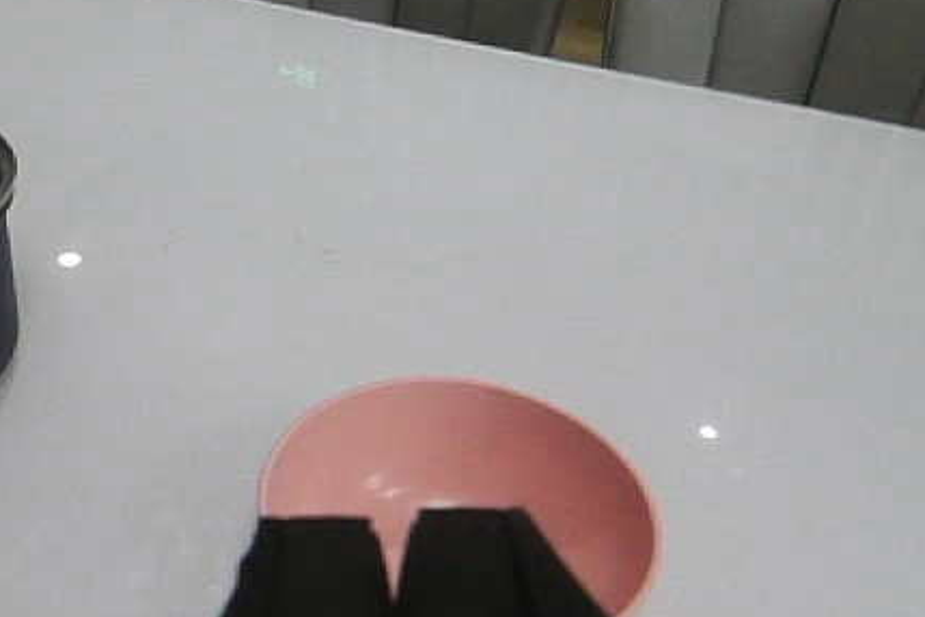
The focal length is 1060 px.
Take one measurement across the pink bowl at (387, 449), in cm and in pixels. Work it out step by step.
Physical span ≈ 13.2 cm
Edge pixels: (272, 453), (657, 519)
Span in pixels = √((657 - 272)² + (519 - 453)²) = 391 px
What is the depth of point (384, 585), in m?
0.096
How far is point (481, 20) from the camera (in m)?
1.342
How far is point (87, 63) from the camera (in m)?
0.812
